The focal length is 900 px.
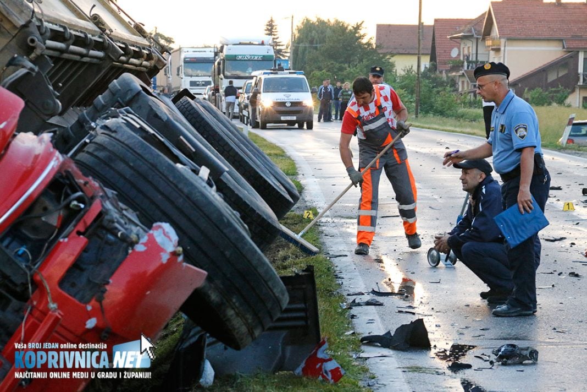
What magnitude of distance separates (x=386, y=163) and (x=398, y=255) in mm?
1091

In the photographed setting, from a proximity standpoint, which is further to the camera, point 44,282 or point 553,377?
point 553,377

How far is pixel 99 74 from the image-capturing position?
8.94 metres

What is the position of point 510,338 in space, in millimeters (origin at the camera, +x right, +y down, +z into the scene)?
(1445, 944, 5969)

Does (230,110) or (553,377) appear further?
(230,110)

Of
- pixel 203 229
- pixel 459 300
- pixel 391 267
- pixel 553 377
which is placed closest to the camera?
pixel 203 229

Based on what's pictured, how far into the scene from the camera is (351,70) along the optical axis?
7225 cm

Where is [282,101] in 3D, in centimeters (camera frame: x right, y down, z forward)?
(-40, -352, 3334)

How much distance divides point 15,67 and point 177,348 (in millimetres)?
2107

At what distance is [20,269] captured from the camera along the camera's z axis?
3570 mm

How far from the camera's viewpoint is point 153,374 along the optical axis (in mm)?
5344

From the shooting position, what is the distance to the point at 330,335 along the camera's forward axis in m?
5.89

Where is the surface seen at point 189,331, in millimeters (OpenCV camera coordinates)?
(-623, 807, 5371)

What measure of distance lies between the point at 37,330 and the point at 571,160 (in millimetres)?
16825

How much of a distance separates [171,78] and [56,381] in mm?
57439

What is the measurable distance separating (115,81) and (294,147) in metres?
17.2

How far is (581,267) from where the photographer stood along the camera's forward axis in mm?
8164

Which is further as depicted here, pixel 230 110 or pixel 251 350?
pixel 230 110

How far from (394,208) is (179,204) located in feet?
26.6

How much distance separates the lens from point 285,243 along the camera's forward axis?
918 cm

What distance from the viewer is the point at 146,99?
5.91 m

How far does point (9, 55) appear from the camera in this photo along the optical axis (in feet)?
19.0

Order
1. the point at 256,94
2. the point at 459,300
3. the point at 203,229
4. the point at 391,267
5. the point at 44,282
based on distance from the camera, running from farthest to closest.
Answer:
the point at 256,94 → the point at 391,267 → the point at 459,300 → the point at 203,229 → the point at 44,282
